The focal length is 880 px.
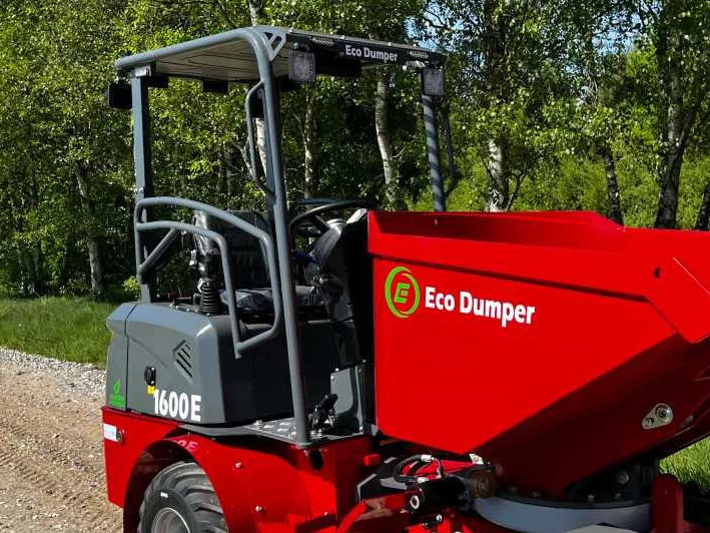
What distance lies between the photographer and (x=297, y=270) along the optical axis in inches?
181

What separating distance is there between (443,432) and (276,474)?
105 centimetres

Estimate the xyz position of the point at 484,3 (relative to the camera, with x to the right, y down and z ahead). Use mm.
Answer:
(1741, -3536, 11997)

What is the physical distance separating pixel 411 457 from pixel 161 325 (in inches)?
60.9

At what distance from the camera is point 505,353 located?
2.85m

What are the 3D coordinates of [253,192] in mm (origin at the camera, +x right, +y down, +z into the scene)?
(-1865, -1353, 16386)

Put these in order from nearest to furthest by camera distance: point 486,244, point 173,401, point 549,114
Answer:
1. point 486,244
2. point 173,401
3. point 549,114

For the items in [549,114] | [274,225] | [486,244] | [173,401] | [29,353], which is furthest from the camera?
[29,353]

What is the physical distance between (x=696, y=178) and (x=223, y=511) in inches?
827

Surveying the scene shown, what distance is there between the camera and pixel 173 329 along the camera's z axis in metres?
4.34

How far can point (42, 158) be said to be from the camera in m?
23.0

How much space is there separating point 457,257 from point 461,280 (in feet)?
0.26

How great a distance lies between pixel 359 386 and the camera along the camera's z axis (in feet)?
12.3

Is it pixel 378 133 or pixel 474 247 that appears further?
pixel 378 133

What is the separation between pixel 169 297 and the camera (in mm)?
5225

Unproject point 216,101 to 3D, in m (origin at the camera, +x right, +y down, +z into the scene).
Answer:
(-2.09, -2.49, 13.46)

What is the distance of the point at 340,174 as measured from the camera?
60.7 ft

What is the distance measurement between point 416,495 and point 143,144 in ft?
8.47

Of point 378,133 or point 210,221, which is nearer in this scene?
point 210,221

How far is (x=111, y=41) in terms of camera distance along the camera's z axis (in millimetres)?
16577

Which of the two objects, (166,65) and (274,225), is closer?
(274,225)

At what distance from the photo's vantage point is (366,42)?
412 centimetres

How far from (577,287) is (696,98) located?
10530 mm
